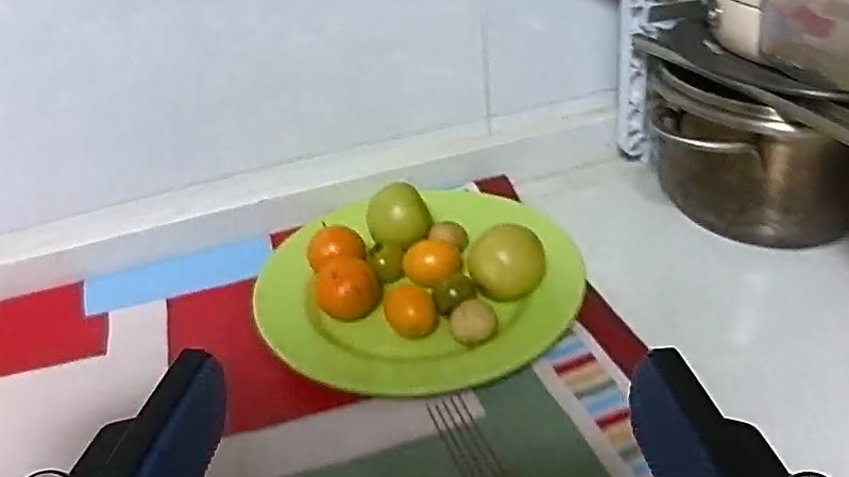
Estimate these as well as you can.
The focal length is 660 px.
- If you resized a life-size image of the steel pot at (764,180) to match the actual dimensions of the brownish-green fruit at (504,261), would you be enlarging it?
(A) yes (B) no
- (B)
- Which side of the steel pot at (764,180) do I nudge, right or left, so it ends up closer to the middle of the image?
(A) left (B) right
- (B)
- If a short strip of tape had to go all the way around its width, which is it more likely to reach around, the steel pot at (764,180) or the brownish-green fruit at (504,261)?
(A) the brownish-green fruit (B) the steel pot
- (A)
